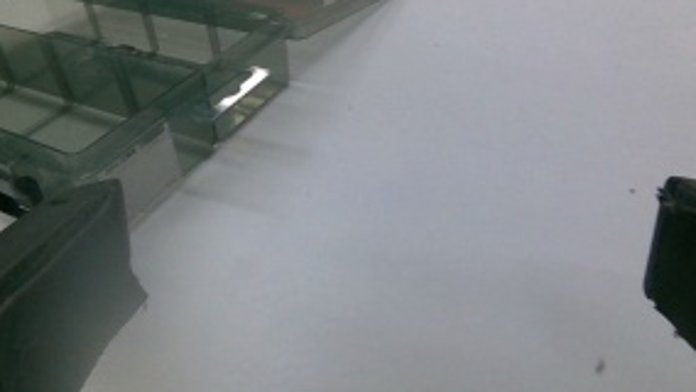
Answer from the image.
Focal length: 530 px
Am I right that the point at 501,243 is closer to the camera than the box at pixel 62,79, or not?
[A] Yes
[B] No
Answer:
A
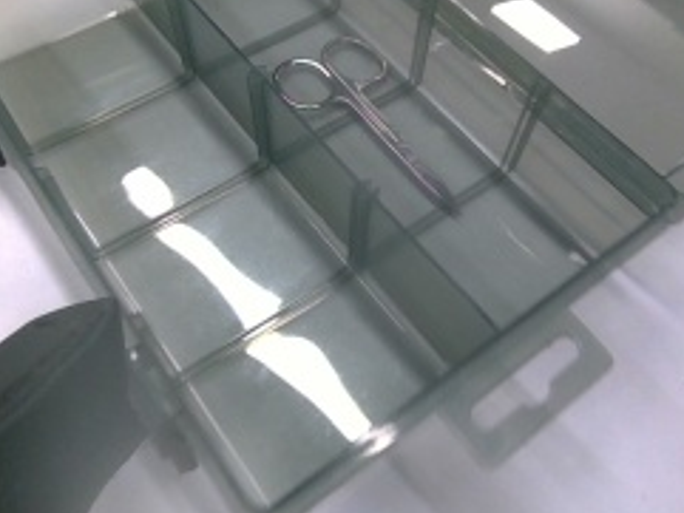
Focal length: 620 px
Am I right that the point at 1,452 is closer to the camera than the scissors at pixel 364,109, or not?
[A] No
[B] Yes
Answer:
B
